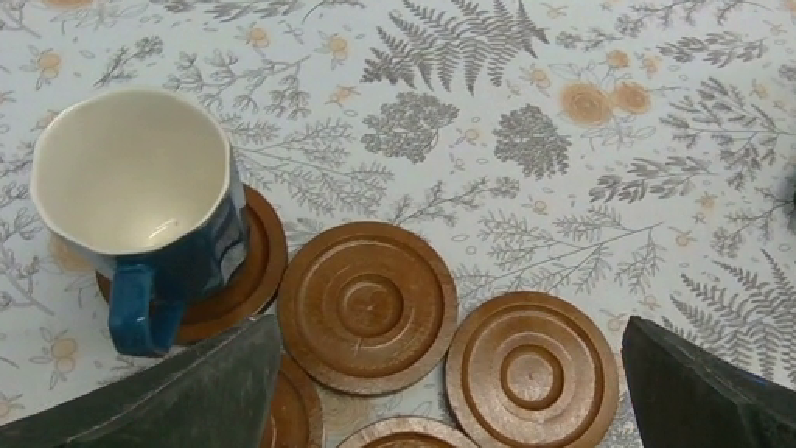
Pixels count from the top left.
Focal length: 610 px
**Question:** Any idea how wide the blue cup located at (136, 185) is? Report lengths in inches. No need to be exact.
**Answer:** Approx. 3 in

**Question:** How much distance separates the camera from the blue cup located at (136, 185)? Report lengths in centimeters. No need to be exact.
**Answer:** Approx. 30 cm

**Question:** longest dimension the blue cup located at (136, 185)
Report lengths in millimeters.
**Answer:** Approx. 109 mm

